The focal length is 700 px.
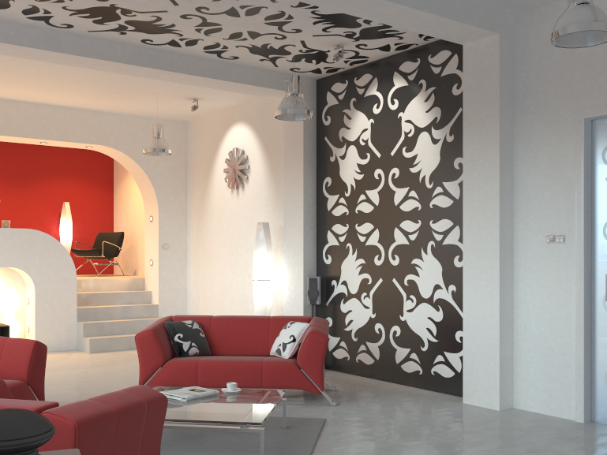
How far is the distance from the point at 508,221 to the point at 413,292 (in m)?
1.39

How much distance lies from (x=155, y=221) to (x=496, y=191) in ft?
20.2

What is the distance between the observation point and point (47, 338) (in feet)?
31.9

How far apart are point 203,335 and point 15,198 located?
7.13m

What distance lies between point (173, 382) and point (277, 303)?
3.00 meters

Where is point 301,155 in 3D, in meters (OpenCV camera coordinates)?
(-0.03, -0.86, 8.49)

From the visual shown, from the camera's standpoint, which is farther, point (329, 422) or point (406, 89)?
point (406, 89)

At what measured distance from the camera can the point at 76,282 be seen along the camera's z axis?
10.0m

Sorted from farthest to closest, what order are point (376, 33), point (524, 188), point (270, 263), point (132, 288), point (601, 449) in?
point (132, 288) > point (270, 263) > point (376, 33) > point (524, 188) > point (601, 449)

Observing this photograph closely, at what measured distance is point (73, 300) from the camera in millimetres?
9966

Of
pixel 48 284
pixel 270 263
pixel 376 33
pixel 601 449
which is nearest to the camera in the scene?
pixel 601 449

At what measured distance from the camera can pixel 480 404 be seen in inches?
248

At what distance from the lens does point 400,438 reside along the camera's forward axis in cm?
518

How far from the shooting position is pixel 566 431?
17.8 ft

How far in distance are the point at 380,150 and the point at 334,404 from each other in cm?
288

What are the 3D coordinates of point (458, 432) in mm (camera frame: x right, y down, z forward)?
(1185, 1574, 5356)

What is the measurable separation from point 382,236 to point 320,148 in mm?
1532

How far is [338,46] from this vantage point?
722cm

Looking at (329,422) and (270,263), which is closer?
(329,422)

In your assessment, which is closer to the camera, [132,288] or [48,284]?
[48,284]

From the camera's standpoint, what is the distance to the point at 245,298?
9759mm

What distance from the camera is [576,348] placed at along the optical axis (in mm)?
5779

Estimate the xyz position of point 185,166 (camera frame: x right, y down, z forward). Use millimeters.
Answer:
(-1882, -970, 11176)
